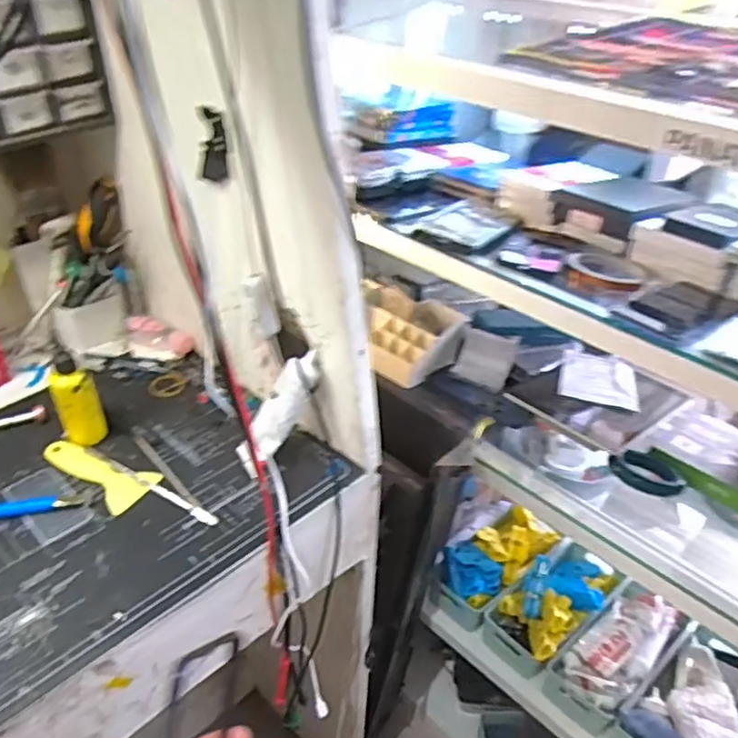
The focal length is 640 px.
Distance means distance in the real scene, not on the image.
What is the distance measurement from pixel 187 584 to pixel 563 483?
0.95 meters

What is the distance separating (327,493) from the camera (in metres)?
0.56

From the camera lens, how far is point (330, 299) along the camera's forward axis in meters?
0.53

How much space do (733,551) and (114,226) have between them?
1461 mm

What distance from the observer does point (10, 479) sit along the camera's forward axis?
1.862ft

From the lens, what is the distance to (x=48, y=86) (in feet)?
1.98

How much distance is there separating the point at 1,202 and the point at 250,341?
0.45 meters

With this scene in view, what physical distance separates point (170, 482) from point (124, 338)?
0.833ft

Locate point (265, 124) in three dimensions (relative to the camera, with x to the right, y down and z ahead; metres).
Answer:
(-0.079, -0.180, 0.503)

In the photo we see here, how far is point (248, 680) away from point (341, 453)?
2.315 ft

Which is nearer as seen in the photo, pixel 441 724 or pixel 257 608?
pixel 257 608

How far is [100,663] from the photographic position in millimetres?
429

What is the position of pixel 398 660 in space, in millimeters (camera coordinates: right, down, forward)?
(47, 467, 987)

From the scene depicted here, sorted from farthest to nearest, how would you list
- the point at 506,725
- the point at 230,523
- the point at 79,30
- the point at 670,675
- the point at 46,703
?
the point at 506,725 → the point at 670,675 → the point at 79,30 → the point at 230,523 → the point at 46,703

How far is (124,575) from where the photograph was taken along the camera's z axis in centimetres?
48.7

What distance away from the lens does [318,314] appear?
553 millimetres

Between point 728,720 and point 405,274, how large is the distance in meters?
0.76

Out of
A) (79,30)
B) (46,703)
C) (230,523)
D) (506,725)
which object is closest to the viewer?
(46,703)

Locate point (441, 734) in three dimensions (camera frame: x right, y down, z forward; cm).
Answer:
(13.0, 65.7, 109.6)

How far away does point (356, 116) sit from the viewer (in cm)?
98.5

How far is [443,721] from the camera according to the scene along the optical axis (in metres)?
1.11

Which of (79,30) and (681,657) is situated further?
(681,657)

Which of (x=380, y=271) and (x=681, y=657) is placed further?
(x=380, y=271)
